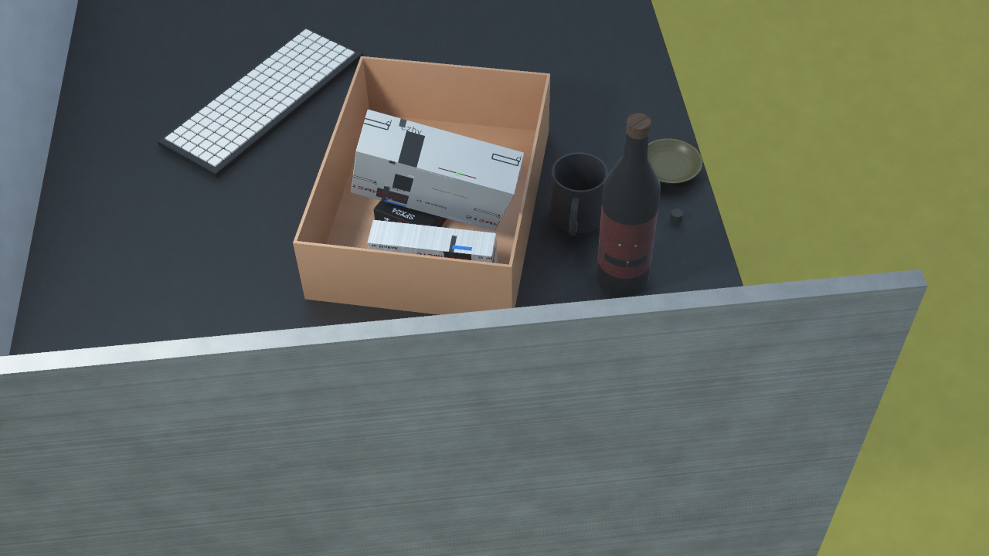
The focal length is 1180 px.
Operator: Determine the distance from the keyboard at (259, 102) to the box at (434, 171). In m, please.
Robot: 0.54 m.
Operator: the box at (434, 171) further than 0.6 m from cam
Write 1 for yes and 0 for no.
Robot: 1
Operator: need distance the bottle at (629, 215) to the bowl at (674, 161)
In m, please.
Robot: 0.33 m.
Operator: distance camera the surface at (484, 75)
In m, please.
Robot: 1.84 m.
